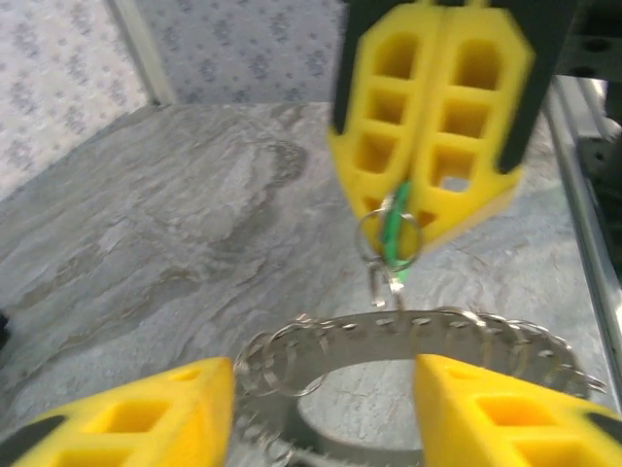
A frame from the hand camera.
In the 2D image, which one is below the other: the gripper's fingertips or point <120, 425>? point <120, 425>
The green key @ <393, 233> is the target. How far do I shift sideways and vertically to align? right: 0.019 meters, up: 0.029 meters
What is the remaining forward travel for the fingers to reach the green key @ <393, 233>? about 0.022 meters
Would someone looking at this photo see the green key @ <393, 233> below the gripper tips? no
